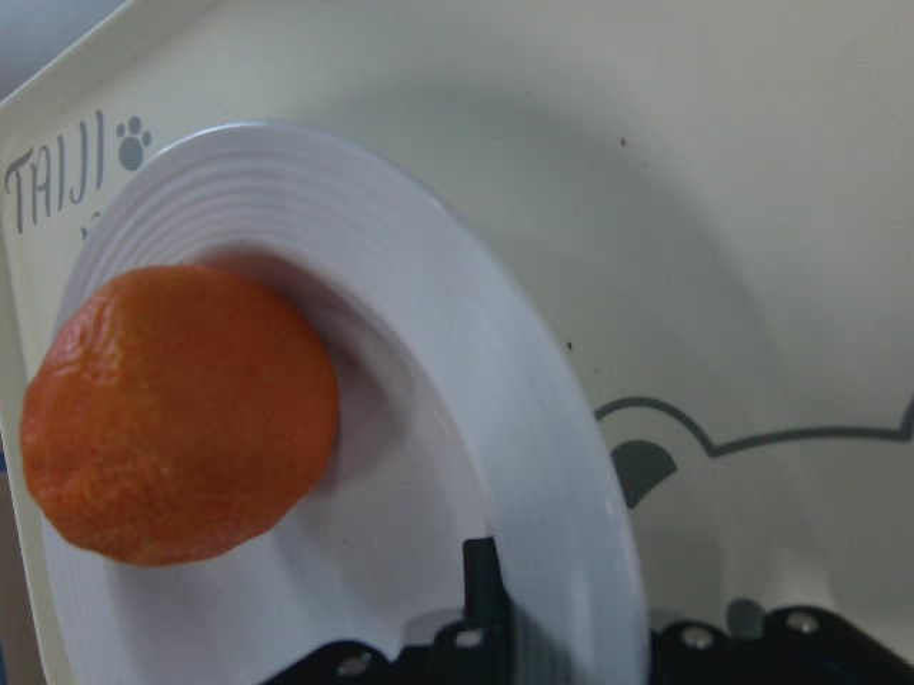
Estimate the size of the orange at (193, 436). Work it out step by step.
Physical span ~ 6.7 cm
Edge pixels: (73, 317), (276, 519)
Span in the image = sqrt((276 - 73)**2 + (519 - 317)**2) = 286 px
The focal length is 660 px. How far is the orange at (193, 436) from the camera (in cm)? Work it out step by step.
Depth = focal length * physical span / span in the image = 660 * 6.7 / 286 = 15.5 cm
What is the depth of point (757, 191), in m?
0.135
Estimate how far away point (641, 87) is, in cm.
14.5
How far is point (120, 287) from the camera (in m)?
0.150
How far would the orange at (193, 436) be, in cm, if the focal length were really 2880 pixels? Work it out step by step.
Depth = focal length * physical span / span in the image = 2880 * 6.7 / 286 = 67.5 cm
